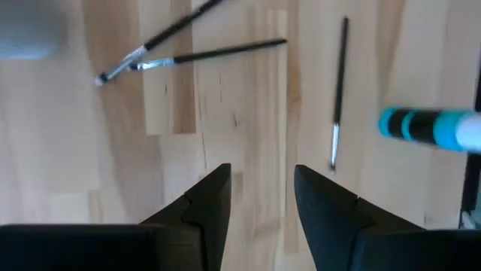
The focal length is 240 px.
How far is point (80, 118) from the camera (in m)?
0.21
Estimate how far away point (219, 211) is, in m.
0.08
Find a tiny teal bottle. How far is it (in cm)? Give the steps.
Pixel: (428, 129)
Edges: (428, 143), (432, 109)
Span in pixels = √((432 - 428)² + (143 - 109)²) = 34 px
Real span ≈ 3.0 cm
Depth = focal length × real span / span in pixels = 240 × 3.0 / 34 = 21.2 cm
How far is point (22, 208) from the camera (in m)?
0.21
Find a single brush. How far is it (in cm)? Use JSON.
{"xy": [337, 89], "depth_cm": 24.6}
